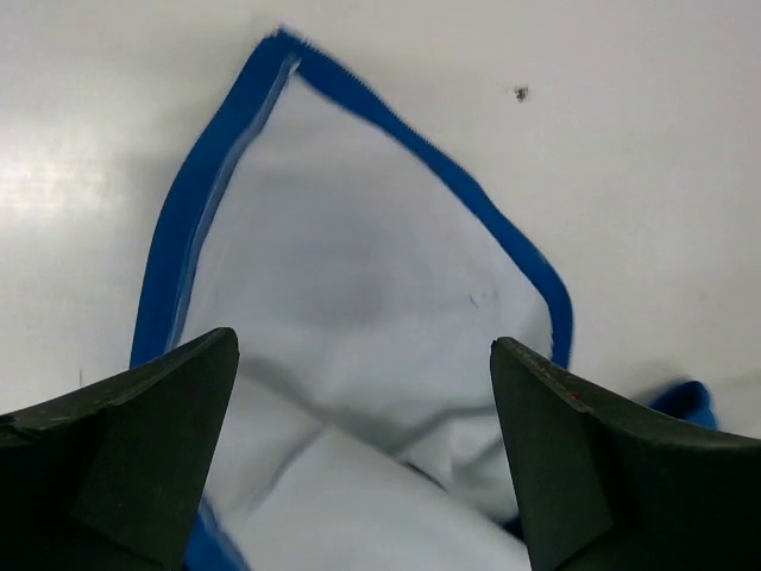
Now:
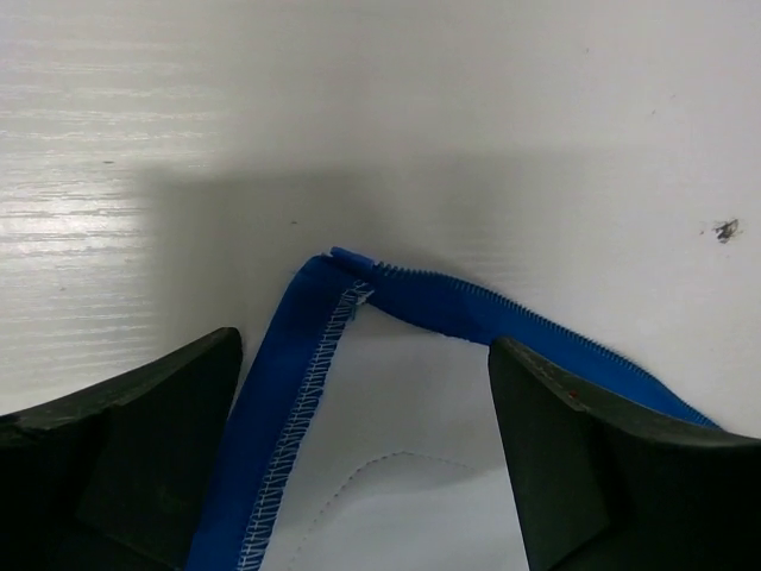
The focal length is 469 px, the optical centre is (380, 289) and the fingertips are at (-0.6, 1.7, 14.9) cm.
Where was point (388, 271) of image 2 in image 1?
[310, 48]
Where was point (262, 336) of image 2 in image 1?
[227, 91]
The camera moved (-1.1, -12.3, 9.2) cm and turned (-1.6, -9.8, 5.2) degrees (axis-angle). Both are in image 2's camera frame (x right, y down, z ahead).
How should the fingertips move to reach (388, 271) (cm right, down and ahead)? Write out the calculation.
Match in image 1: (310, 48)
Lens distortion: small
With the camera's turn undone = (310, 48) rotated by (1.6, 9.8, -5.2) degrees = (368, 39)
Shift in y = 39 - 271 = -232 px
Pixels from centre = 39 - 289 = -250 px
Depth = (focal length * move down - pixels from centre * move ahead) / shift = (469 * (-12.3) - (-250) * 9.2) / (-232) = (-5768.7 - (-2300)) / (-232) = -3468.7 / (-232) = 15.0 cm
Right of the camera = (x - centre x) * depth / focal length = (388 - 380) * 15.0 / 469 = 0.3 cm
Down from the camera = (y - centre y) * depth / focal length = (271 - 289) * 15.0 / 469 = -0.6 cm
From the fingertips = (right, down, depth) - fingertips = (0.3, -0.6, 15.0) - (-0.6, 1.7, 14.9) = (0.9, -2.3, 0.1) cm
If I closed now, would that point be between the fingertips? no
